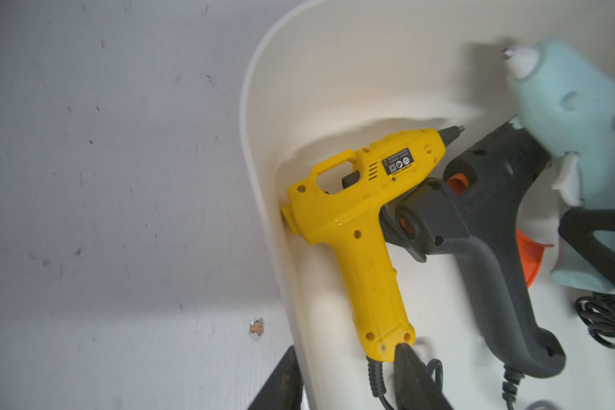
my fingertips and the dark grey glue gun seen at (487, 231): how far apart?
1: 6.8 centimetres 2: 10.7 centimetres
2
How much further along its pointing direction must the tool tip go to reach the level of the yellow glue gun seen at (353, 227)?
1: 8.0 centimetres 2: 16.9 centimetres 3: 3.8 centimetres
3
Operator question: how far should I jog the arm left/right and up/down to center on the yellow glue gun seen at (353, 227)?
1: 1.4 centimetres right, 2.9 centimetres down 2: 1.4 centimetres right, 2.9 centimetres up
2
